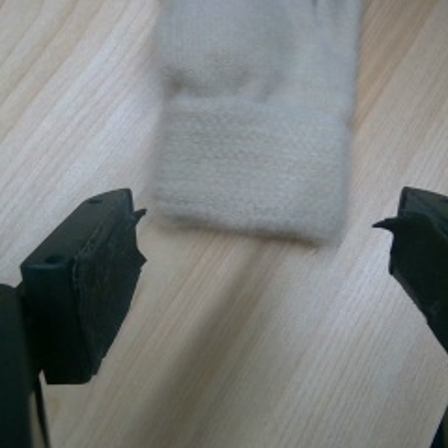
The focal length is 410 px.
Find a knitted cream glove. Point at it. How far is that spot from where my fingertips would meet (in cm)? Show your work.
Where the fingertips would meet: pixel (257, 206), depth ~ 10.8 cm
Knitted cream glove: pixel (260, 55), depth ~ 16.2 cm
Forward = object depth - fingertip depth = 16.2 - 10.8 = 5.4 cm
Right of the fingertips ~ 0.4 cm
Down from the fingertips ~ -6.3 cm
Total distance = sqrt(forward**2 + right**2 + down**2) = sqrt(5.4**2 + 0.4**2 + (-6.3)**2) = 8.3 cm
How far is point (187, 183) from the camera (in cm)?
15.4
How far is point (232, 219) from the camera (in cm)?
15.5
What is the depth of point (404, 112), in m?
0.189
